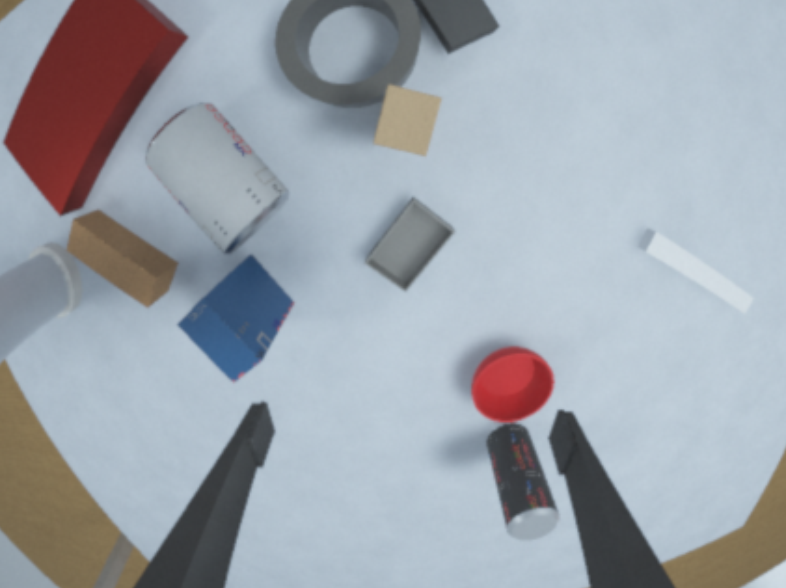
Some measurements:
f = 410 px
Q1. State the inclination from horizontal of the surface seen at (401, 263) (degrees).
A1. 1

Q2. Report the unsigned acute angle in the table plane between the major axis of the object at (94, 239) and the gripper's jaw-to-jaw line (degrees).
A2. 32

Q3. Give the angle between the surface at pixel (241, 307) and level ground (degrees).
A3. 90

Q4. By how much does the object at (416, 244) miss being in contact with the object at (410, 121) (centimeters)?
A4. 4.1

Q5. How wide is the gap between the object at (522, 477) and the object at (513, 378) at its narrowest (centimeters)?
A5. 2.9

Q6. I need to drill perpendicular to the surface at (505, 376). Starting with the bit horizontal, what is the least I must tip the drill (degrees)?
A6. 90

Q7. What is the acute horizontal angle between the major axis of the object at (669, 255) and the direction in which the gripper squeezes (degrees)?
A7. 20

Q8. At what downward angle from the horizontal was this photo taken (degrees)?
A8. 67

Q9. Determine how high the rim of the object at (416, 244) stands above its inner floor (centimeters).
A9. 1.9

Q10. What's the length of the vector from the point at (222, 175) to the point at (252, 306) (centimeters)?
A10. 10.7

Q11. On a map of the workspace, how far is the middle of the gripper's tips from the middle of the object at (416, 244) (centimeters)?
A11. 0.3

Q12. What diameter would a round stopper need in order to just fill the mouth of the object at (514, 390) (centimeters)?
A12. 7.9

